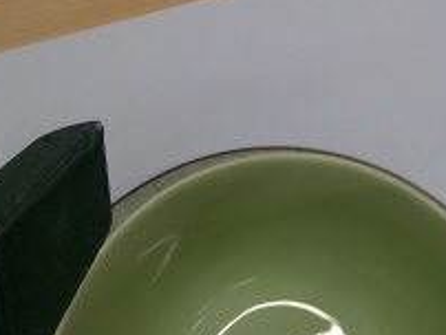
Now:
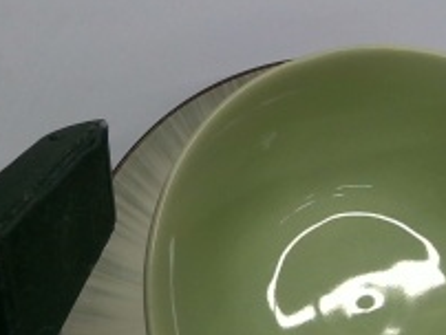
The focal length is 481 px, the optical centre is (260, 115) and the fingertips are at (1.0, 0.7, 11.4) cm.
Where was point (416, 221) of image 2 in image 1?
[326, 302]
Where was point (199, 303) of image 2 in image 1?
out of view
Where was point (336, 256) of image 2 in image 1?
out of view
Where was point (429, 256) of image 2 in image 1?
out of view
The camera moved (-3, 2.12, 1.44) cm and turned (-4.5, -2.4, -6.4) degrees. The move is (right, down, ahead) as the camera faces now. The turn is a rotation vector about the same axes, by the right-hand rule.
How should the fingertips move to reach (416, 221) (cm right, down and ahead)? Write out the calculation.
In image 1: (326, 302)
Lens distortion: small
Corrected for the turn = (326, 302) rotated by (4.5, 2.4, 6.4) degrees = (326, 268)
Shift in x = 326 - 416 = -90 px
Pixels from centre = 326 - 260 = 66 px
Depth = (focal length × move right - pixels from centre × move ahead) / shift = (481 × (-3) - 66 × 1.44) / (-90) = (-1443 - 95.04) / (-90) = -1538.04 / (-90) = 17.1 cm
Right of the camera = (x - centre x) × depth / focal length = (416 - 260) × 17.1 / 481 = 5.5 cm
Down from the camera = (y - centre y) × depth / focal length = (221 - 115) × 17.1 / 481 = 3.8 cm
From the fingertips = (right, down, depth) - fingertips = (5.5, 3.8, 17.1) - (1.0, 0.7, 11.4) = (4.5, 3.1, 5.7) cm
Between the fingers? no
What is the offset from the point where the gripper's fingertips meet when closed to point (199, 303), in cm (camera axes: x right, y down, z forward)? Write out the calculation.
In image 1: out of view, so can't triangulate
Estimated depth ≈ 13.9 cm
Right of the camera = (x - centre x) × depth / focal length = (199 - 260) × 13.9 / 481 = -1.8 cm
Down from the camera = (y - centre y) × depth / focal length = (303 - 115) × 13.9 / 481 = 5.4 cm
From the fingertips = (right, down, depth) - fingertips = (-1.8, 5.4, 13.9) - (1.0, 0.7, 11.4) = (-2.8, 4.7, 2.5) cm
Between the fingers? no
